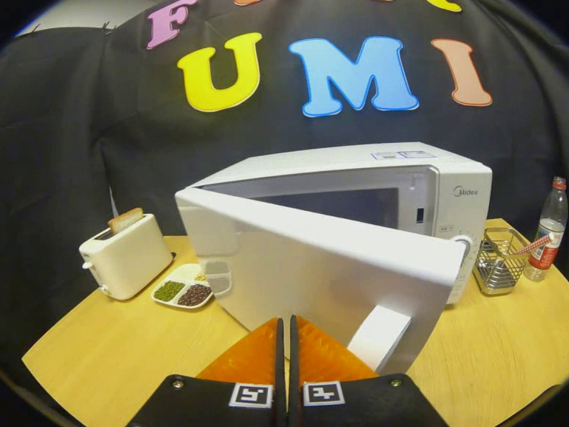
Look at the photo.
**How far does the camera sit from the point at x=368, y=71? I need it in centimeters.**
about 55.7 cm

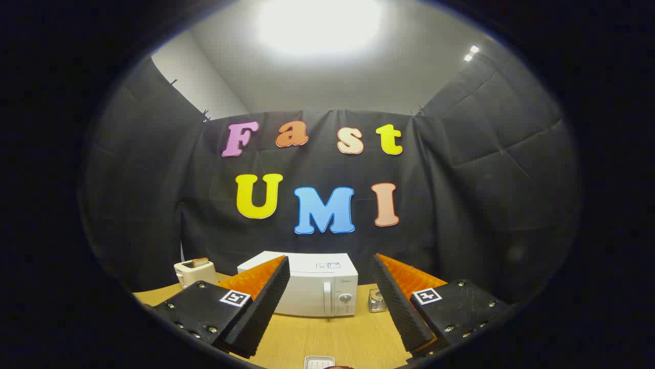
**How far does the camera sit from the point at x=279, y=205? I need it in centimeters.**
about 93.9 cm

